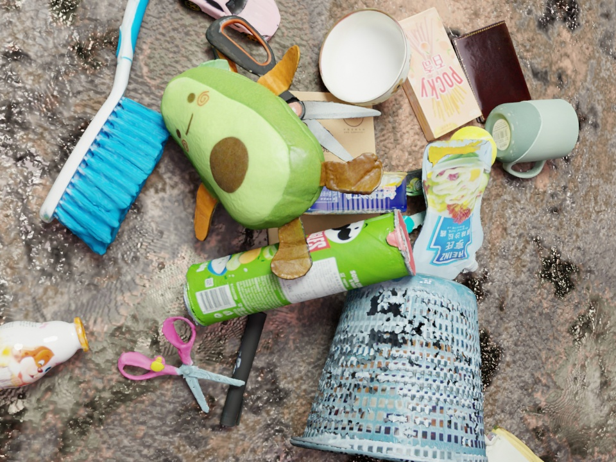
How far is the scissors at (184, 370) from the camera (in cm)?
62.9
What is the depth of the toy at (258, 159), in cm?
58.2
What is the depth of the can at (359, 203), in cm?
69.4
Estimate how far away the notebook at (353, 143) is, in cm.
72.4
